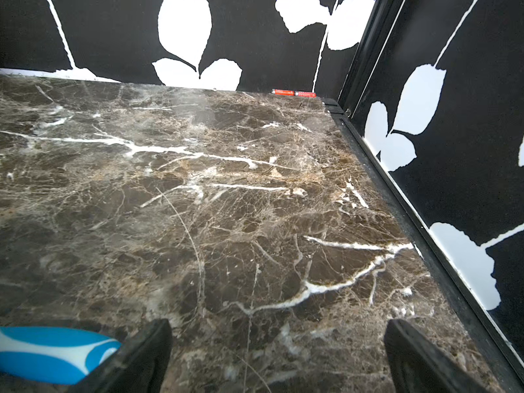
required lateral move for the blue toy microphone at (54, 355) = left
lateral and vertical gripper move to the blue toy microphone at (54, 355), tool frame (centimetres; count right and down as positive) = (-12, 4)
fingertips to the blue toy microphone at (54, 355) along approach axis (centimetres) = 1
